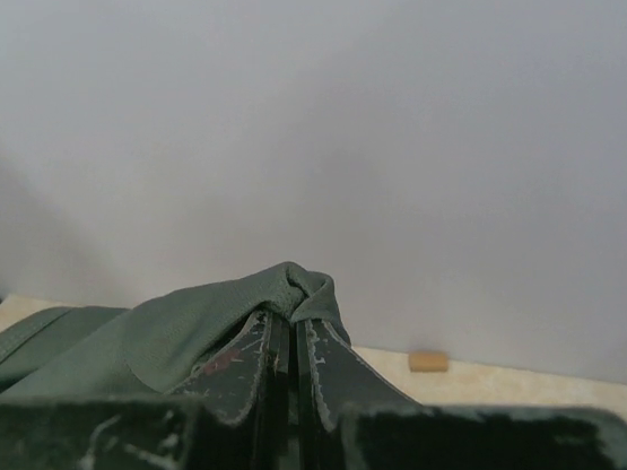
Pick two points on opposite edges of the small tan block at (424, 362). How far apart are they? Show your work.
Physical size: about 5.5 cm
Endpoints: (408, 362), (447, 362)
Apparent size = 447 - 408 = 39 px
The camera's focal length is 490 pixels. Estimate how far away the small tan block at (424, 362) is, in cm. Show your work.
Depth = focal length * physical size / apparent size = 490 * 5.5 / 39 = 69.1 cm
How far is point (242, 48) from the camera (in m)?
0.469
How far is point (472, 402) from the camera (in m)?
0.643
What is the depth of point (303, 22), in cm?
43.8
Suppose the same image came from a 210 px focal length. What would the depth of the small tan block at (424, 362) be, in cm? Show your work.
Depth = focal length * physical size / apparent size = 210 * 5.5 / 39 = 29.6 cm
